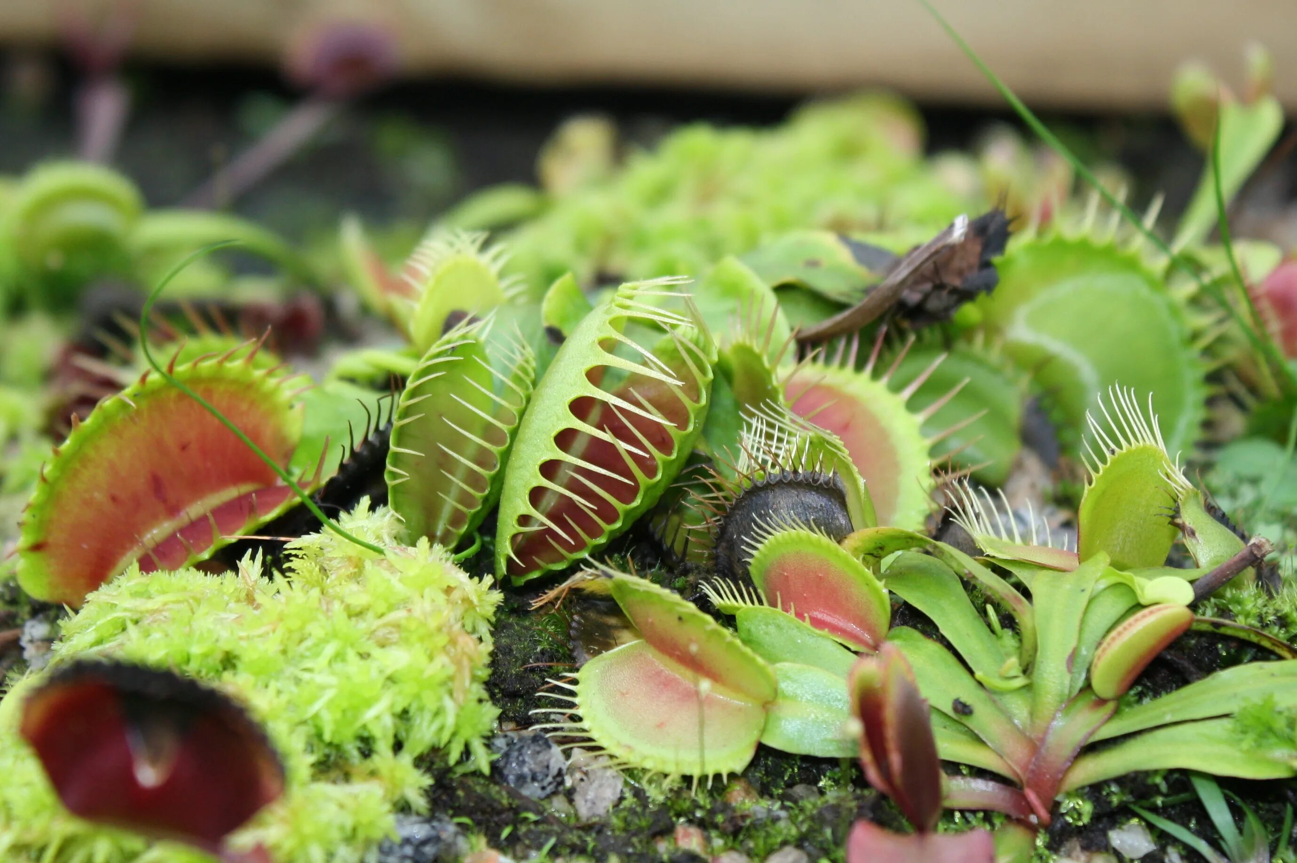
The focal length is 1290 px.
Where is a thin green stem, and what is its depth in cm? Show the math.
Pixel: (216, 411)
Edges: (156, 289), (376, 553)
Span in the image = √((376 - 156)² + (553 - 289)²) = 344 px
Physical span ≈ 2.8 cm
Depth = focal length · physical span / span in the image = 1290 · 2.8 / 344 = 10.5 cm
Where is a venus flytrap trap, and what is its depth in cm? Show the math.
Pixel: (605, 428)
Edges: (517, 581), (683, 295)
Span in the image = √((683 - 517)² + (581 - 295)²) = 331 px
Physical span ≈ 2.9 cm
Depth = focal length · physical span / span in the image = 1290 · 2.9 / 331 = 11.3 cm
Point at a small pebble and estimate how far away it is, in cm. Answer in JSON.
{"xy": [424, 841], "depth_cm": 9.8}
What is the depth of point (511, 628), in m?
0.115
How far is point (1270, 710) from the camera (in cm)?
9.9
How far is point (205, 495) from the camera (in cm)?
11.9
